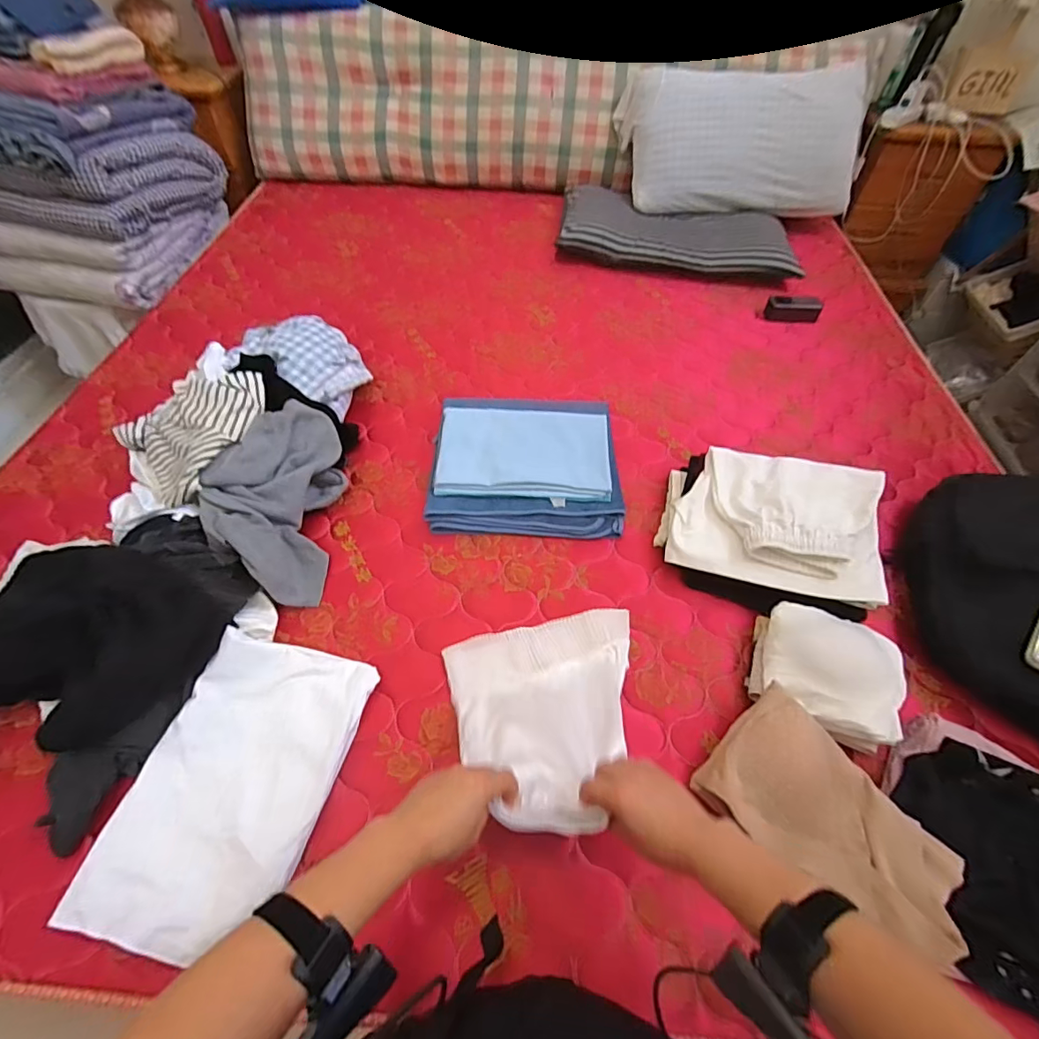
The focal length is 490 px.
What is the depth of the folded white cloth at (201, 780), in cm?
61.4
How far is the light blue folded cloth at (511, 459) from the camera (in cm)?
91.9
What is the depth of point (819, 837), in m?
0.555
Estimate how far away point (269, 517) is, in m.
0.786
